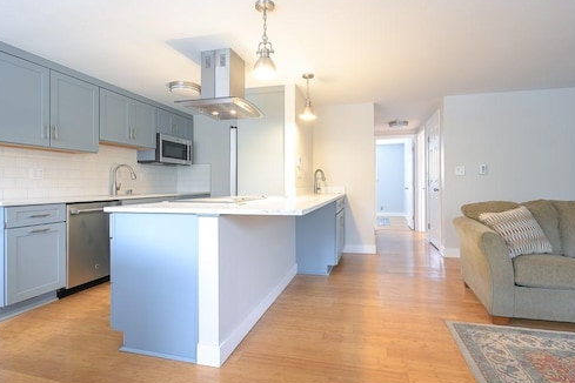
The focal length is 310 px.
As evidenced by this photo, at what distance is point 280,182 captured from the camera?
3.57 metres

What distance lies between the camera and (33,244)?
8.03 ft

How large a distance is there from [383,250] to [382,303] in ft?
6.80

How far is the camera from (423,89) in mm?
3667

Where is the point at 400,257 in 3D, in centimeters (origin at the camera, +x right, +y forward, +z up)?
(148, 414, -86)

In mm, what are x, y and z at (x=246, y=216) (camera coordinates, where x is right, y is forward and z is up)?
(-278, 2111, -166)

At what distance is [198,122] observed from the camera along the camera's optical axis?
4866 mm

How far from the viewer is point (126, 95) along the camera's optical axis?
361cm

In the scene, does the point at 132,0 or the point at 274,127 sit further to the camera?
the point at 274,127

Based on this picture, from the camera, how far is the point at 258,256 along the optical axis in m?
2.33

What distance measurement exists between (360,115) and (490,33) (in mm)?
2174

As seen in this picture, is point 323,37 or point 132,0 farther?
point 323,37

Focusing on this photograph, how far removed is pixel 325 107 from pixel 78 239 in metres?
3.38

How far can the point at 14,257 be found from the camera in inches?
91.3

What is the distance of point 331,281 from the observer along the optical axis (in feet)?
10.5

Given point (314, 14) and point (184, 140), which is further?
point (184, 140)

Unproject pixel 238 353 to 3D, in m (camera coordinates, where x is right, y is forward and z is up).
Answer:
(-0.29, 1.86, -0.94)

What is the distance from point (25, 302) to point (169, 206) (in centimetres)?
171

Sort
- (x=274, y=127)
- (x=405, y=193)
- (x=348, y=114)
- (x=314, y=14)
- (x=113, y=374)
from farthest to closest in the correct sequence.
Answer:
(x=405, y=193)
(x=348, y=114)
(x=274, y=127)
(x=314, y=14)
(x=113, y=374)

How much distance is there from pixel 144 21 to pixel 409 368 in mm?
2698

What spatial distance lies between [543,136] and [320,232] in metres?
3.00

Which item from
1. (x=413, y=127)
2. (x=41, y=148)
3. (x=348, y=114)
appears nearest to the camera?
(x=41, y=148)

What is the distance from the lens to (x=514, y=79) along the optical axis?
10.9 ft
